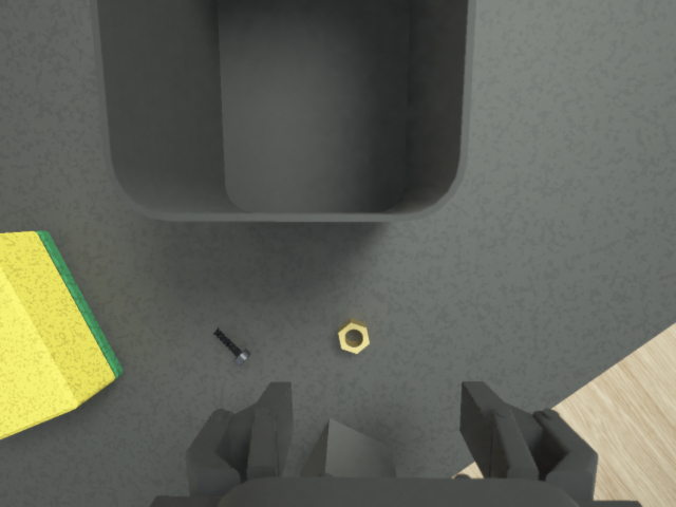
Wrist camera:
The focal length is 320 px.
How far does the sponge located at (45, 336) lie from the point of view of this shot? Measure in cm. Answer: Roughly 15.9 cm.
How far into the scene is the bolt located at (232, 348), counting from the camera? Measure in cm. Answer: Roughly 18.4 cm.
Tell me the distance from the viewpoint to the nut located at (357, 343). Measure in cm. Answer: Roughly 18.3 cm.
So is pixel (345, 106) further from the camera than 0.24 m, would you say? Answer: No.
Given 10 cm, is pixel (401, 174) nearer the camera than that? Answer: No.
